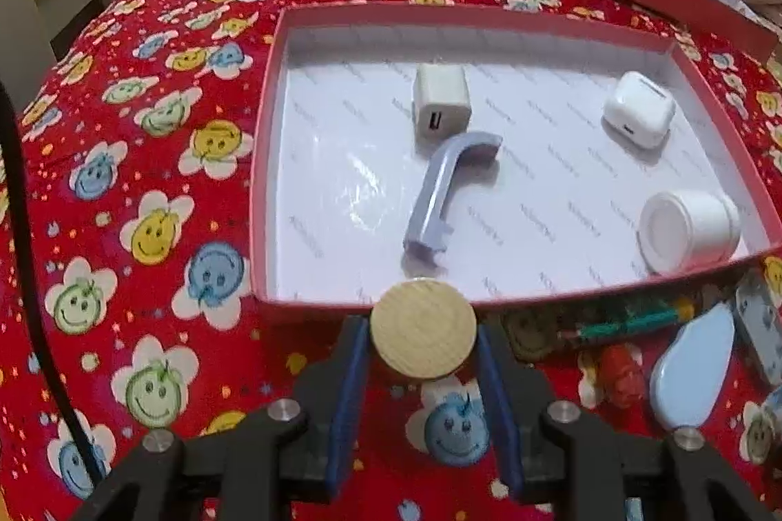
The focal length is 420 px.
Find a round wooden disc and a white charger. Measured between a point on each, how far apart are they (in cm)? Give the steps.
Round wooden disc: at (424, 327), depth: about 11.8 cm
White charger: at (441, 98), depth: about 19.2 cm
Offset across the image: about 8.8 cm
Depth offset = 19.2 - 11.8 = 7.4 cm
Total distance = sqrt(offset across the image^2 + depth offset^2) = sqrt(8.8^2 + 7.4^2) = 11.5 cm
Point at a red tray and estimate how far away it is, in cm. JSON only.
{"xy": [271, 138], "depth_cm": 18.3}
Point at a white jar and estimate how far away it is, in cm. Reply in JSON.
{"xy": [687, 231], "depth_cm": 16.0}
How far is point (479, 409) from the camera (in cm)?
15.2
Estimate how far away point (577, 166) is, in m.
0.216
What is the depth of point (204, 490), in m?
0.060
